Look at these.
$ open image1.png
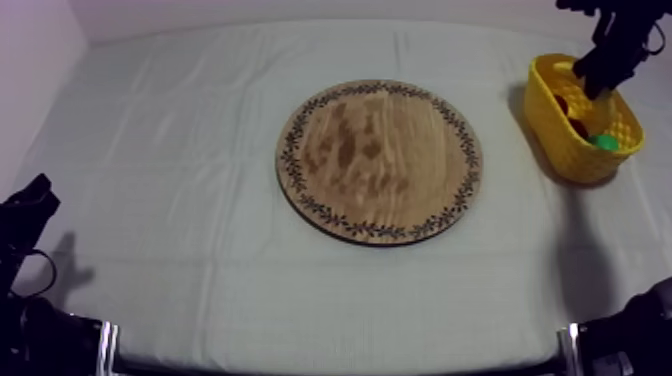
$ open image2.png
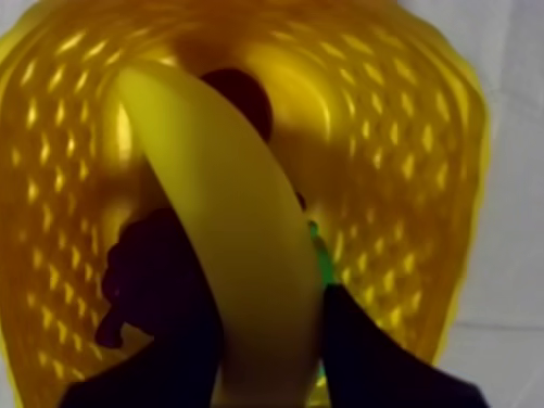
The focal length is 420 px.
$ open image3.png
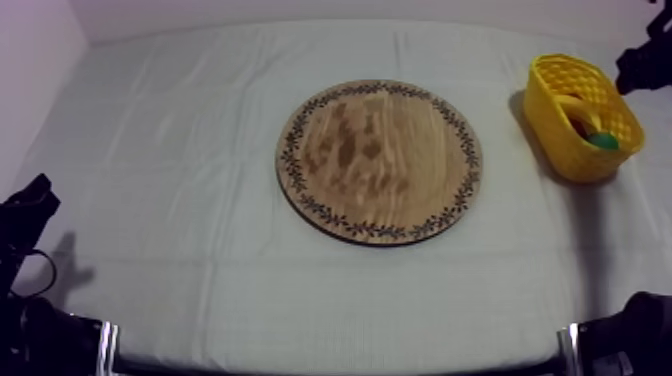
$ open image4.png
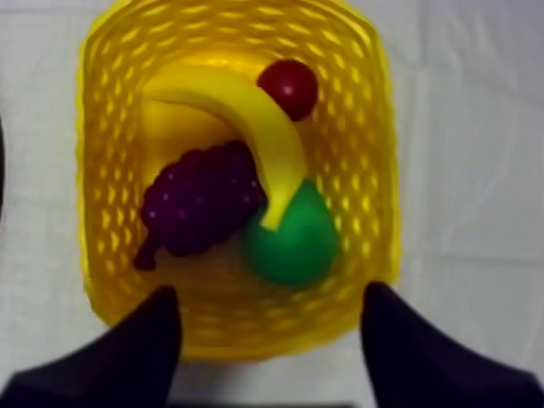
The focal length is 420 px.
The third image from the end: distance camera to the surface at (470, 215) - 15.4 cm
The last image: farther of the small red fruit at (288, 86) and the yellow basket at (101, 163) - The small red fruit
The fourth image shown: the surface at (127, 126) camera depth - 27.7 cm
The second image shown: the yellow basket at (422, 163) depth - 18.0 cm
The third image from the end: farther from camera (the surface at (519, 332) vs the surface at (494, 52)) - The surface at (519, 332)
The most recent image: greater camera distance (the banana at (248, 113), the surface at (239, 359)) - The banana at (248, 113)
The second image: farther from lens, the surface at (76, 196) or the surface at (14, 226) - The surface at (76, 196)
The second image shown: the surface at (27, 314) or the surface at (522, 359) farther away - The surface at (522, 359)
